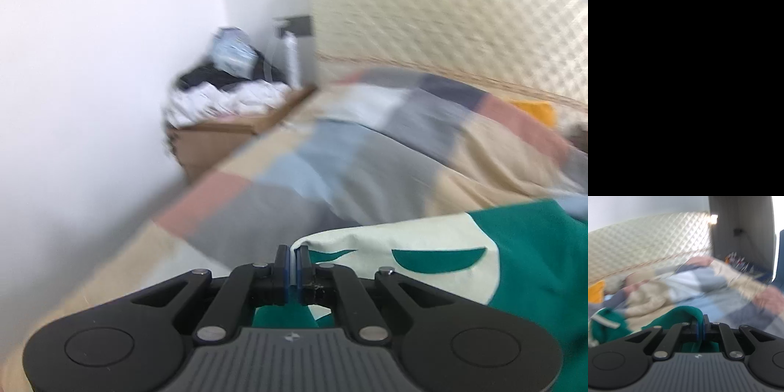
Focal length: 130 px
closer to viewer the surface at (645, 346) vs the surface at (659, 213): the surface at (645, 346)
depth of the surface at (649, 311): 57.3 centimeters
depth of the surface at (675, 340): 7.2 centimeters
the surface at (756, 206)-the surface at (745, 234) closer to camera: the surface at (756, 206)
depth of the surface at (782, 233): 78.3 centimeters
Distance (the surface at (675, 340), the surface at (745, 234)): 140.4 centimeters
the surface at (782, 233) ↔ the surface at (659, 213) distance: 109.2 centimeters
